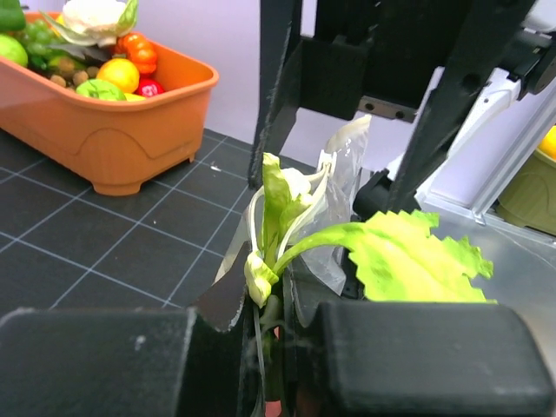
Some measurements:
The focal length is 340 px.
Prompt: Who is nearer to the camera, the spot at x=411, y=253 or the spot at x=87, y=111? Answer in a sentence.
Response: In the depth comparison of the spot at x=411, y=253 and the spot at x=87, y=111, the closer one is the spot at x=411, y=253.

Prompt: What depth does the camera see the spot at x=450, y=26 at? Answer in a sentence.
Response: Seen from the camera, the spot at x=450, y=26 lies at a depth of 157 mm.

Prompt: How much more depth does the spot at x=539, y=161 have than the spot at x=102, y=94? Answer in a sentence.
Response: Along the optical axis, the spot at x=539, y=161 is offset behind the spot at x=102, y=94 by 246 mm.

